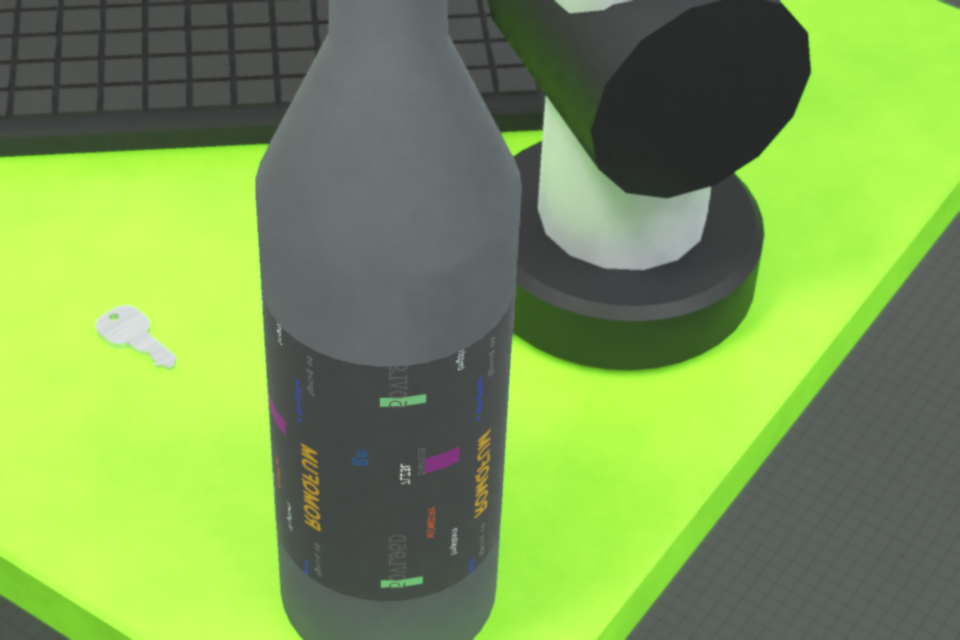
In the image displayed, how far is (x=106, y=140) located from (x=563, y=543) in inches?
11.07

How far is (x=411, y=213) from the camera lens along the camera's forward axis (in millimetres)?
537

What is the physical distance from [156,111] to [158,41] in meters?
0.047

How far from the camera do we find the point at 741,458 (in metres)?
0.752

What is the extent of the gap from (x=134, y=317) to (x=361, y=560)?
198 mm

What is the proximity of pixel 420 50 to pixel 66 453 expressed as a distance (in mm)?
284

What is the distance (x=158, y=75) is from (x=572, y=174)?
22.1cm

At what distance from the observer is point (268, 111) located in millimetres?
860

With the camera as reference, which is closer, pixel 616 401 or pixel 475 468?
pixel 475 468

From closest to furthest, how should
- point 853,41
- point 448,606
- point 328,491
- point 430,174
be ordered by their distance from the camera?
point 430,174, point 328,491, point 448,606, point 853,41

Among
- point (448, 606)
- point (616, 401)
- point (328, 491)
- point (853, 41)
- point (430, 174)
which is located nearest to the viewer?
point (430, 174)

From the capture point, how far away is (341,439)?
1.945ft

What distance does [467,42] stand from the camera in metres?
0.897

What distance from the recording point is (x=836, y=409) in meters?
1.963

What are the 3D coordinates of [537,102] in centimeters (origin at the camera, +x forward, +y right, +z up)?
(87.0, 2.5, 9.5)

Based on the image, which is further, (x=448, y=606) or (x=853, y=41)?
(x=853, y=41)

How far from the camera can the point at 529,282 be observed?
2.501ft

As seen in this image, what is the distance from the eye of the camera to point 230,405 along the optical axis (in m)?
0.757

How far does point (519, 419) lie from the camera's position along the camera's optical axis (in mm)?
757

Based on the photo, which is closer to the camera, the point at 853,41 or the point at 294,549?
the point at 294,549

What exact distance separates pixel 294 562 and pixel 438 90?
0.640 ft

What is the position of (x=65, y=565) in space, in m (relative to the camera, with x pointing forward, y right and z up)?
(0.701, -0.146, -0.086)

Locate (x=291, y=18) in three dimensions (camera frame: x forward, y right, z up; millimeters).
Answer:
(902, -85, 136)
